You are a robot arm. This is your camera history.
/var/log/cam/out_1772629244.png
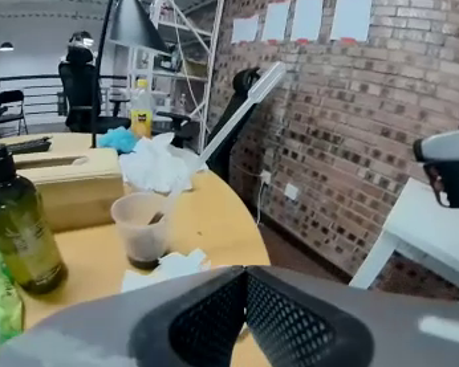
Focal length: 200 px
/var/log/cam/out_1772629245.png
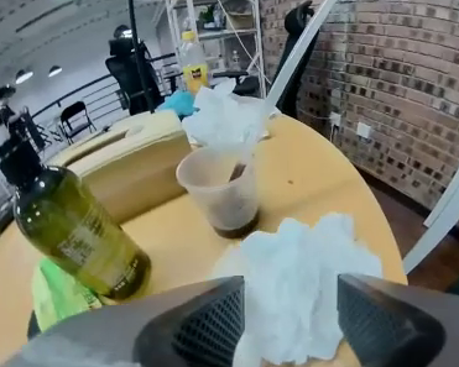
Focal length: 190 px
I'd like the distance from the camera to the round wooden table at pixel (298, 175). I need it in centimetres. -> 23.8
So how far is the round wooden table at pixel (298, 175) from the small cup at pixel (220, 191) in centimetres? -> 13.6
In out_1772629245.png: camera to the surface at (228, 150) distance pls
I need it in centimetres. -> 18.0
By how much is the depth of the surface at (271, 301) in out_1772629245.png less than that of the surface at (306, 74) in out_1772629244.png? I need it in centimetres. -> 94.9
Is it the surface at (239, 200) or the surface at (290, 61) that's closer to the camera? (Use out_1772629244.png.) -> surface at (239, 200)
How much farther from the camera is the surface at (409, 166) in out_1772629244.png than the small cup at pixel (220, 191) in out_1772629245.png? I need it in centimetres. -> 59.3
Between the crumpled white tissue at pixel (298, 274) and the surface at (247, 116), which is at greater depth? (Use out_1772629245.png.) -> surface at (247, 116)
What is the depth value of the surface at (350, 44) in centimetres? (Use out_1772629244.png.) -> 81.6
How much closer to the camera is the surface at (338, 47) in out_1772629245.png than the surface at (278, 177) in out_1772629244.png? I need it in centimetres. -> 52.3
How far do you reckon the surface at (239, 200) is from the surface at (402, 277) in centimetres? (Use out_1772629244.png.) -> 108.0
